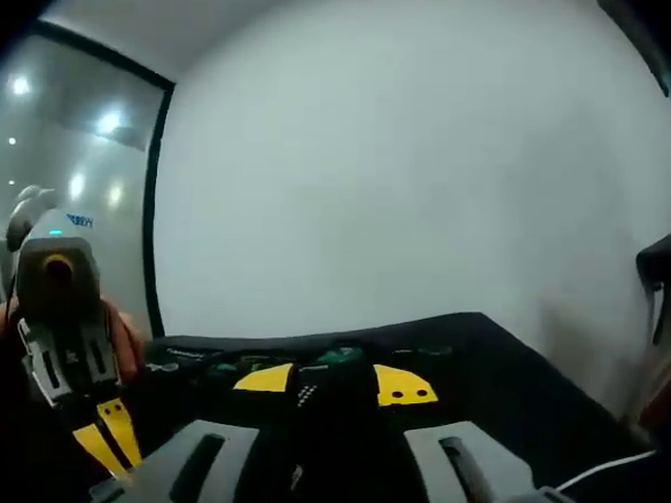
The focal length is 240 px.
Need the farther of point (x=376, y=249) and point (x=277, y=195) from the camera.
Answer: point (x=277, y=195)
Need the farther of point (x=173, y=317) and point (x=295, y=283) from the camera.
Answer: point (x=173, y=317)
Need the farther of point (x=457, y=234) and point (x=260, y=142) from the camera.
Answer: point (x=260, y=142)
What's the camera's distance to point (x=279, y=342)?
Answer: roughly 56.7 cm
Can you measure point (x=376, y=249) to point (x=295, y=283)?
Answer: roughly 24.4 cm
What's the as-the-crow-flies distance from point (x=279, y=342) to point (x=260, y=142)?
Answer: roughly 62.9 cm
